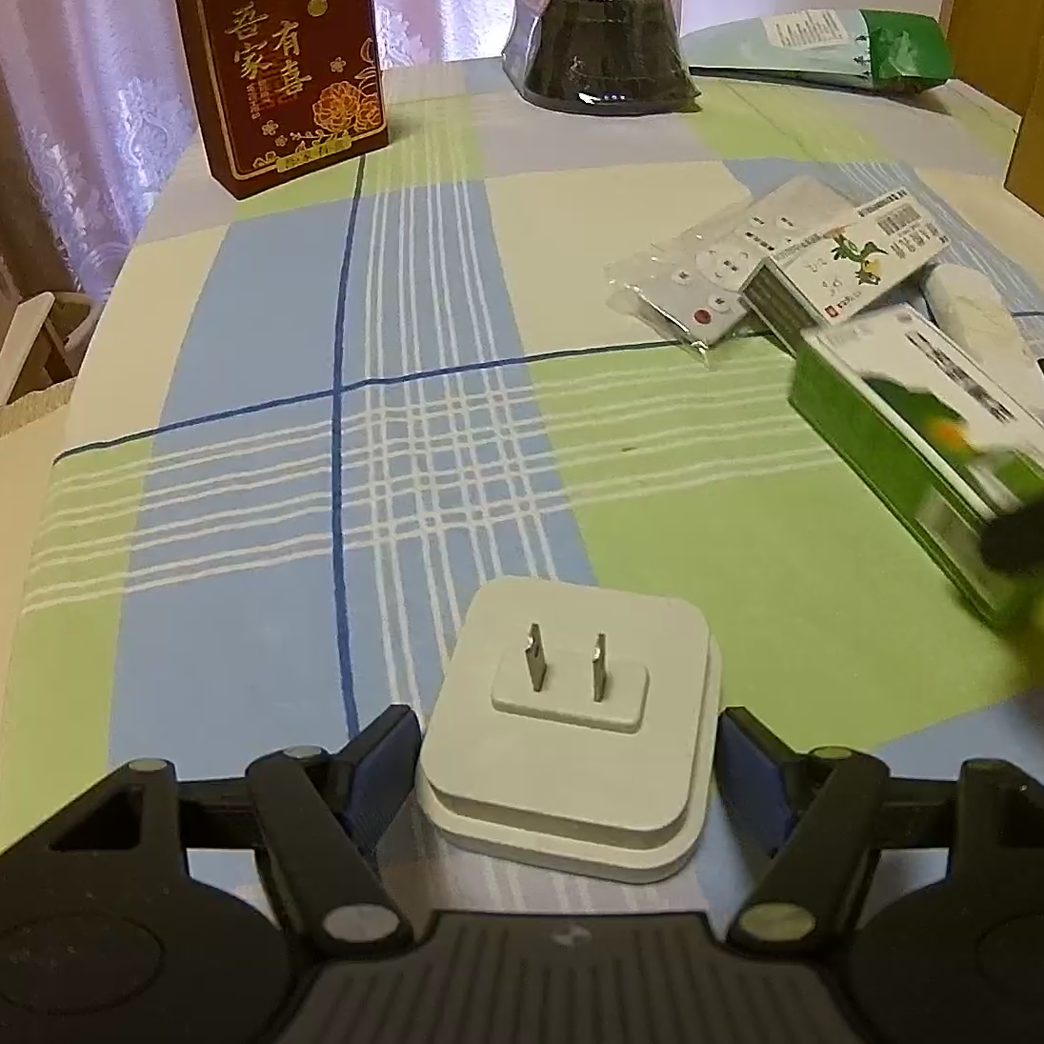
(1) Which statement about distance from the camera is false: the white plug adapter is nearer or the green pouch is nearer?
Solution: the green pouch is nearer
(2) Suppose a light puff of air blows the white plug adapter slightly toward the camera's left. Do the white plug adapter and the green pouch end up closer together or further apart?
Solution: further apart
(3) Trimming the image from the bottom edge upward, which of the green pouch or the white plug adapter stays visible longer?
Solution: the green pouch
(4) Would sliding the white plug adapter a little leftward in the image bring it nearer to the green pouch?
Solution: no
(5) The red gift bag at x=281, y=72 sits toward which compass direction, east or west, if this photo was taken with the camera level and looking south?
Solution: east
